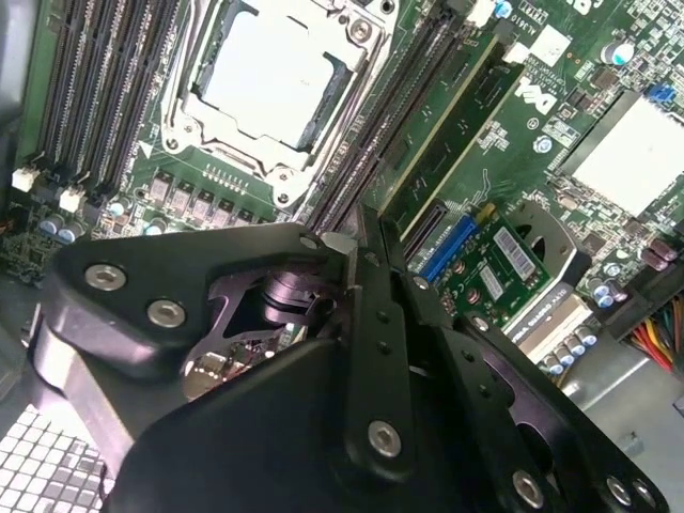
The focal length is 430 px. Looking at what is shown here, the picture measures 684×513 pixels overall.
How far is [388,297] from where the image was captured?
0.362 ft

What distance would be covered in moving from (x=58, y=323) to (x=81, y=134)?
15.2 centimetres

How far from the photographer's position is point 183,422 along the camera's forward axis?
0.060 meters

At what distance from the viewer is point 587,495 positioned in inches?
3.19

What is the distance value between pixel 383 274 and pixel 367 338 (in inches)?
1.52

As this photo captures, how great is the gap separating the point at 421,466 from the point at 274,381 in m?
0.029

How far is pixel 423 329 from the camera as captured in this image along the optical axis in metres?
0.108

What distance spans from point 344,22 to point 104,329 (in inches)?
5.78

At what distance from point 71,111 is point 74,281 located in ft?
0.493

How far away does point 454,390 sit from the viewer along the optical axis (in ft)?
0.279

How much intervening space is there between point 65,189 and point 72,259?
5.56 inches

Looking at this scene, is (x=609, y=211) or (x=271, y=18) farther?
(x=609, y=211)

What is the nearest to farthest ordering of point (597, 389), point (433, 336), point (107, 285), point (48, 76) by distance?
point (107, 285), point (433, 336), point (48, 76), point (597, 389)

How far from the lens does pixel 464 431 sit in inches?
3.02

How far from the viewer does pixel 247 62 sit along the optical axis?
6.66 inches

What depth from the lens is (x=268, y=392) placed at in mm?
72

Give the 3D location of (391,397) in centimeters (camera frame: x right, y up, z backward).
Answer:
(0.9, -2.5, -7.4)

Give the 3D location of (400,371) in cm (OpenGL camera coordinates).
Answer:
(1.2, -2.3, -8.1)

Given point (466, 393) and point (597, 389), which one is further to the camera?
point (597, 389)

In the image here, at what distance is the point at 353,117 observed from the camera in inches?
7.32

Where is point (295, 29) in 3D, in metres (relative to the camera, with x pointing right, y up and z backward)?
(-0.017, 0.087, -0.164)

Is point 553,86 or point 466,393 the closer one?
point 466,393

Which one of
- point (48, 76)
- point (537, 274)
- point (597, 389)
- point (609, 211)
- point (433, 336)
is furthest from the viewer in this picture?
point (597, 389)
